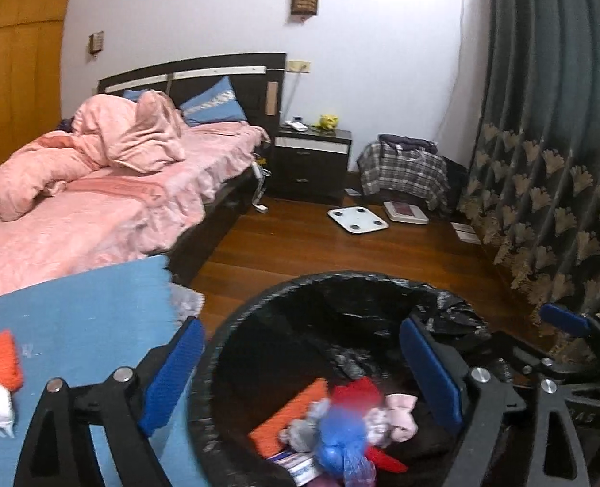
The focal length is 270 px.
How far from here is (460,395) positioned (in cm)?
6.4

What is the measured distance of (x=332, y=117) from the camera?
177.1 cm

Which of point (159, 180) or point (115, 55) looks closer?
point (159, 180)

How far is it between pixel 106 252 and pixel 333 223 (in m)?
1.263

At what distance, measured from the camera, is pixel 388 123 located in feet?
5.912

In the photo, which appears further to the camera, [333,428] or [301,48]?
[301,48]

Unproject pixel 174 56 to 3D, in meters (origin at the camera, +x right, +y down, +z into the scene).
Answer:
(-1.069, -1.593, 1.725)

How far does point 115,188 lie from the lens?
0.772 meters

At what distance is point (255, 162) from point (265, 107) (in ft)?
1.859

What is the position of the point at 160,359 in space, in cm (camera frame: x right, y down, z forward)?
(-5.1, 4.2, 8.3)

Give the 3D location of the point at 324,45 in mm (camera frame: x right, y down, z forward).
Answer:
(174, -1442, 1593)

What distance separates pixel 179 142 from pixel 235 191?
431mm

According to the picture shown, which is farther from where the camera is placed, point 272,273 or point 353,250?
point 353,250

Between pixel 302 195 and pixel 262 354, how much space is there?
1577 millimetres

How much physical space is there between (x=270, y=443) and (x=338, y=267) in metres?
1.033

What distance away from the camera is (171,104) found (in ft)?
3.365

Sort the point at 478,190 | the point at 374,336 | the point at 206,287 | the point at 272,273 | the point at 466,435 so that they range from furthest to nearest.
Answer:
the point at 478,190 > the point at 272,273 > the point at 206,287 > the point at 374,336 > the point at 466,435

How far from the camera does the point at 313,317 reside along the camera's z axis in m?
0.361

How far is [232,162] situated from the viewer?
1.336m

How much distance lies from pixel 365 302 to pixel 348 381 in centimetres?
12.4

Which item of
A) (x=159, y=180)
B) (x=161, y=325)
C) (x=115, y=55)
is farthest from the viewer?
(x=115, y=55)

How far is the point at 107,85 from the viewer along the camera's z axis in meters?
1.845

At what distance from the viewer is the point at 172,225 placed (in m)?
0.866
